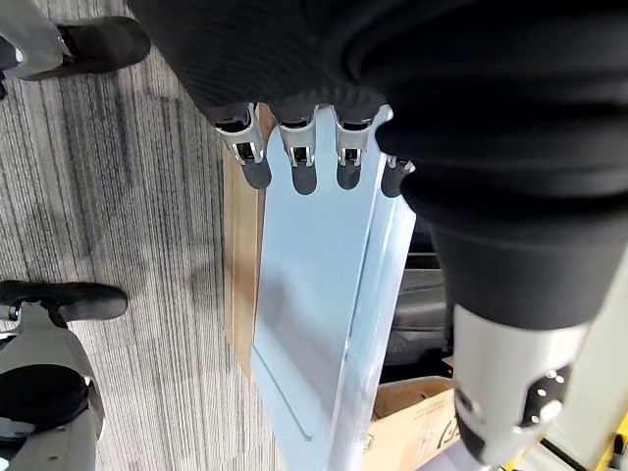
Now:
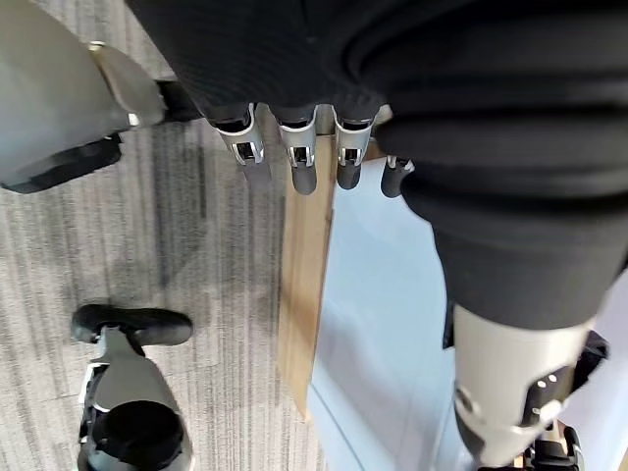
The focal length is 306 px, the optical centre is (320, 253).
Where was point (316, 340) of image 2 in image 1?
[256, 303]
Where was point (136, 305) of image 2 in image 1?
[60, 279]
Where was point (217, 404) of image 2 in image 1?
[163, 376]
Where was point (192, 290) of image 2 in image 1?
[124, 262]
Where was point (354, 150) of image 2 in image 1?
on the gripper
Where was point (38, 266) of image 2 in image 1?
out of view
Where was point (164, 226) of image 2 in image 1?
[83, 192]
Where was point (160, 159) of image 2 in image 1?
[71, 116]
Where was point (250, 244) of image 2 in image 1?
[186, 211]
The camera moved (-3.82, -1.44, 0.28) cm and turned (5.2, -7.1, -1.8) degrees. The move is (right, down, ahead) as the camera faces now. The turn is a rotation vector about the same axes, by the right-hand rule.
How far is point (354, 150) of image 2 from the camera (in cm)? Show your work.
Match in image 1: it moves with the camera, so can't triangulate
Depth ≈ 15.4 cm
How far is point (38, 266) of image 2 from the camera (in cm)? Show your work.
Match in image 1: out of view, so can't triangulate
Depth ≈ 50.9 cm
